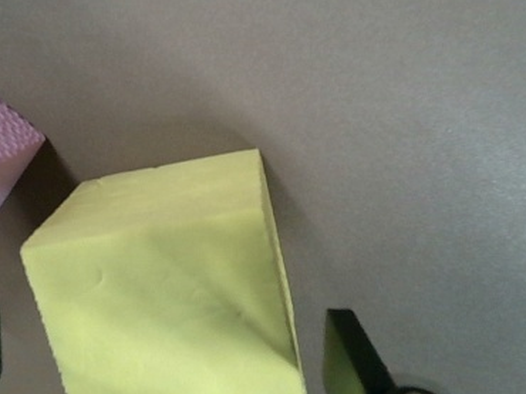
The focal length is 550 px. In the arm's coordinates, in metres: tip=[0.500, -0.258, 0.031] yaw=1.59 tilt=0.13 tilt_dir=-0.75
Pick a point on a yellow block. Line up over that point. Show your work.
Yellow block: at (164, 302)
Going straight down, the gripper lands at: (163, 336)
Offset right in the picture ≈ 0.004 m
Offset up in the picture ≈ 0.023 m
Picture right, in the arm's axes = (cos(yaw), sin(yaw)) = (cos(1.59), sin(1.59)) = (-0.019, 1.000)
Picture up, in the arm's axes = (-sin(yaw), cos(yaw)) = (-1.000, -0.019)
Move = offset right × picture right + offset up × picture up = 0.004 × (-0.019, 1.000) + 0.023 × (-1.000, -0.019) = (-0.023, 0.004) m
New position = tip + move = (0.500, -0.258) + (-0.023, 0.004) = (0.477, -0.254) m
Distance to move = √((-0.023)² + 0.004²) = 0.023 m
Lined up before moving (within 0.02 m)? 0.023 ≥ 0.02, so no
